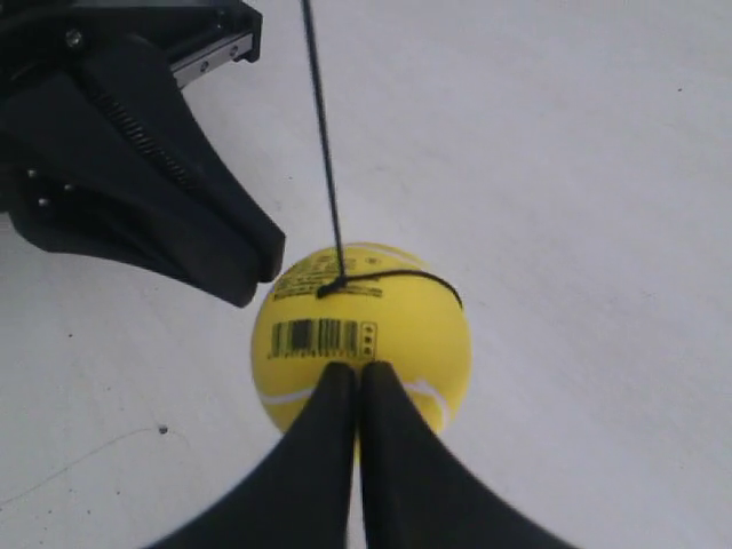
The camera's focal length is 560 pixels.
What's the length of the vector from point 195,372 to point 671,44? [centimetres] around 37.0 centimetres
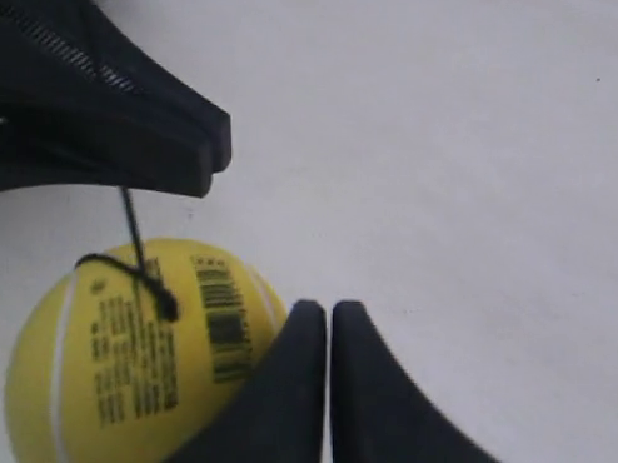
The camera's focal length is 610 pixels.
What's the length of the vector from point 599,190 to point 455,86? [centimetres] around 11.7 centimetres
